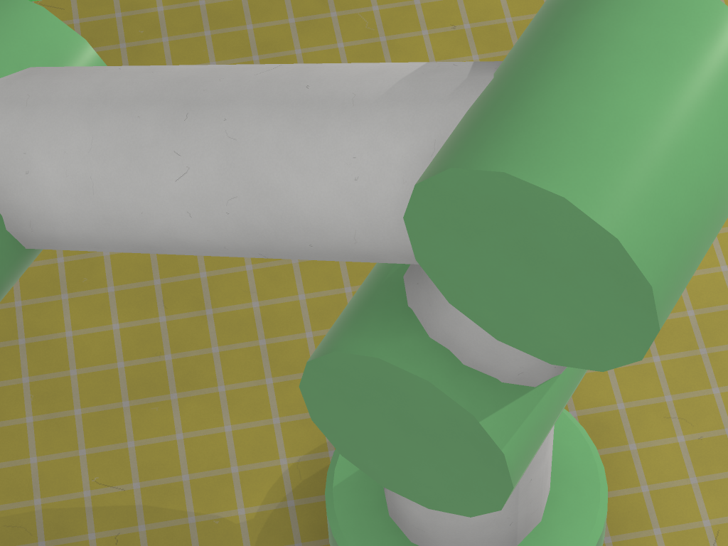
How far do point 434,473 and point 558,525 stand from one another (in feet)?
0.418

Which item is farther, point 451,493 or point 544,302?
point 451,493

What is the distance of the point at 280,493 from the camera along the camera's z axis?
1.140 metres

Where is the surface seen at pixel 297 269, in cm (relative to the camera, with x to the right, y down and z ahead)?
(-3.7, -0.2, 122.5)

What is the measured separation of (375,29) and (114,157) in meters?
0.436

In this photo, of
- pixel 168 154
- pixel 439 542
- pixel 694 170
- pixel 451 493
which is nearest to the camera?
pixel 694 170

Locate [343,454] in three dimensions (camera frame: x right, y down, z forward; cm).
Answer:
(-1.0, 8.3, 101.1)

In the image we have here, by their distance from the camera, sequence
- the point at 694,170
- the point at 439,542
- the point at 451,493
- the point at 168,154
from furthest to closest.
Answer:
1. the point at 439,542
2. the point at 451,493
3. the point at 168,154
4. the point at 694,170

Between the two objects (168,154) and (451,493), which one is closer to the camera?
(168,154)

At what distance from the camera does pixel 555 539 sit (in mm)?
1079

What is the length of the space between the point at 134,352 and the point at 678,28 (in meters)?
0.461

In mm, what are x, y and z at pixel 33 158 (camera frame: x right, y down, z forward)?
(-140, -48, 942)

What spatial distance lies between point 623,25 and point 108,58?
1.828 ft

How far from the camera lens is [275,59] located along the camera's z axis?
131.9cm

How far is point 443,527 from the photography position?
105.1cm

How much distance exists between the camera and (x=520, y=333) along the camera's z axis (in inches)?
33.80

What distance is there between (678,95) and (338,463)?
35.9 cm

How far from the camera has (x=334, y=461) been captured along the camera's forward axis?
3.646ft

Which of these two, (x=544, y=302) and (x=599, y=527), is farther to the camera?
(x=599, y=527)

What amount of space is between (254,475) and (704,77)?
413 millimetres

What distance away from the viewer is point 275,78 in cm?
90.0

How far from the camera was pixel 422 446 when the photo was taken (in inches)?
38.02

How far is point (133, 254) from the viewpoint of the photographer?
1235mm
